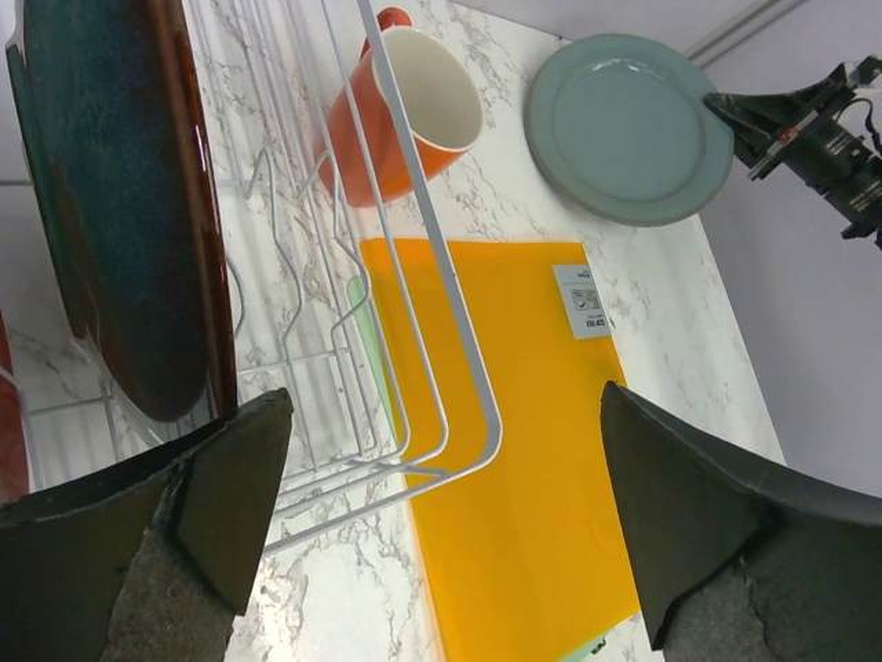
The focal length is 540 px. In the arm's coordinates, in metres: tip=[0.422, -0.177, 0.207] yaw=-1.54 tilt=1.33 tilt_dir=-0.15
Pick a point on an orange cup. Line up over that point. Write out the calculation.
Orange cup: pixel (441, 99)
Where the gripper would land: (243, 476)
Offset right in the picture: about 0.070 m
Offset up in the picture: about 0.235 m
Picture right, in the arm's axes = (cos(yaw), sin(yaw)) = (cos(-1.54), sin(-1.54)) = (0.031, -1.000)
Picture up, in the arm's axes = (-sin(yaw), cos(yaw)) = (1.000, 0.031)
Move = offset right * picture right + offset up * picture up = 0.070 * (0.031, -1.000) + 0.235 * (1.000, 0.031) = (0.237, -0.063) m
New position = tip + move = (0.422, -0.177) + (0.237, -0.063) = (0.659, -0.240) m
Distance to move = sqrt(0.237^2 + (-0.063)^2) = 0.245 m
Already lined up (within 0.02 m)? 0.245 >= 0.02, so no
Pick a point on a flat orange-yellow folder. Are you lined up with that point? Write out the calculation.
Flat orange-yellow folder: pixel (511, 457)
Where the gripper would land: (243, 476)
Offset right in the picture: about 0.192 m
Offset up in the picture: about 0.027 m
Picture right, in the arm's axes = (cos(yaw), sin(yaw)) = (cos(-1.54), sin(-1.54)) = (0.031, -1.000)
Picture up, in the arm's axes = (-sin(yaw), cos(yaw)) = (1.000, 0.031)
Move = offset right * picture right + offset up * picture up = 0.192 * (0.031, -1.000) + 0.027 * (1.000, 0.031) = (0.033, -0.191) m
New position = tip + move = (0.422, -0.177) + (0.033, -0.191) = (0.455, -0.368) m
Distance to move = sqrt(0.033^2 + (-0.191)^2) = 0.194 m
Lined up (within 0.02 m)? 0.194 >= 0.02, so no
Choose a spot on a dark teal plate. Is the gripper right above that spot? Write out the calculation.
Dark teal plate: pixel (116, 207)
Where the gripper would land: (243, 476)
Offset right in the picture: about -0.085 m
Offset up in the picture: about 0.035 m
Picture right, in the arm's axes = (cos(yaw), sin(yaw)) = (cos(-1.54), sin(-1.54)) = (0.031, -1.000)
Picture up, in the arm's axes = (-sin(yaw), cos(yaw)) = (1.000, 0.031)
Move = offset right * picture right + offset up * picture up = -0.085 * (0.031, -1.000) + 0.035 * (1.000, 0.031) = (0.032, 0.086) m
New position = tip + move = (0.422, -0.177) + (0.032, 0.086) = (0.454, -0.091) m
Distance to move = sqrt(0.032^2 + 0.086^2) = 0.092 m
Lined up (within 0.02 m)? 0.092 >= 0.02, so no
